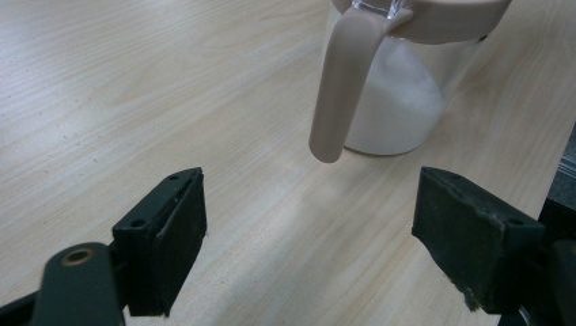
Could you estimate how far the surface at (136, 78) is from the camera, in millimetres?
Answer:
220
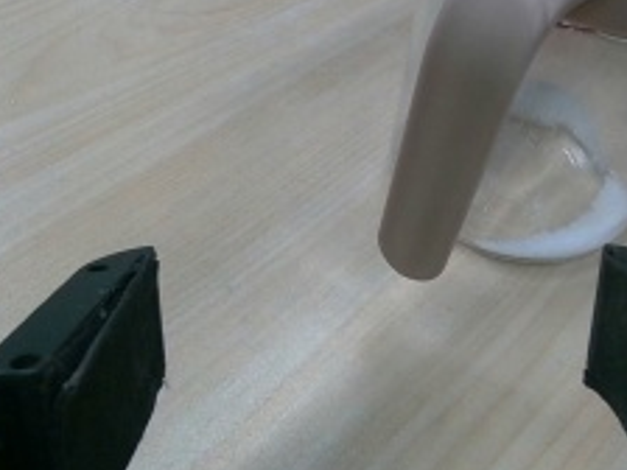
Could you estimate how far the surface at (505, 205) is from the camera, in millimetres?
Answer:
162
